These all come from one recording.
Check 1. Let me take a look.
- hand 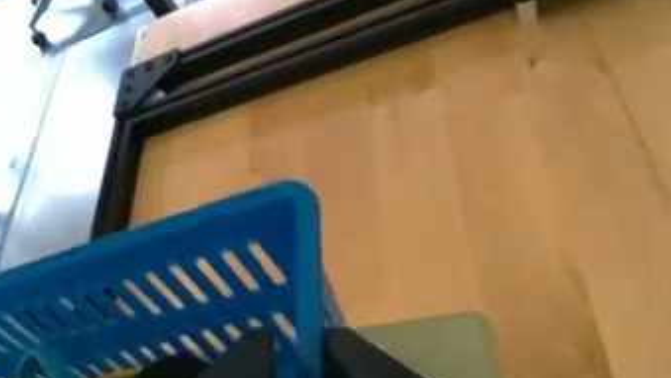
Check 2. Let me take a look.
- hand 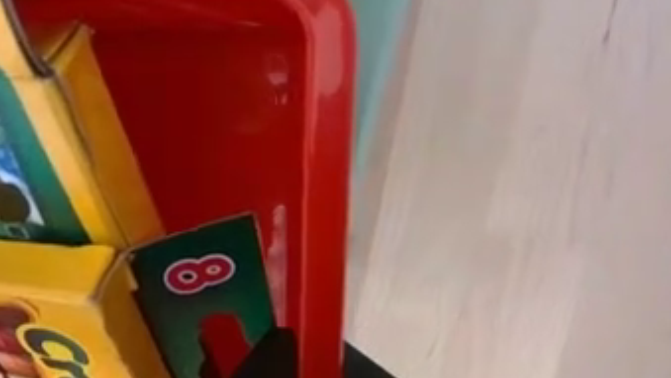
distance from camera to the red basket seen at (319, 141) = 6.9 cm.
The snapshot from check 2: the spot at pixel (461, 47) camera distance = 28.9 cm.
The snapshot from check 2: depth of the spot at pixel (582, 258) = 29.6 cm.
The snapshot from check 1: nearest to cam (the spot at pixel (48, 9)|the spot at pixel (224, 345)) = The spot at pixel (224, 345).
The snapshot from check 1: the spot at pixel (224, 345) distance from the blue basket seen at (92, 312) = 3.6 cm.
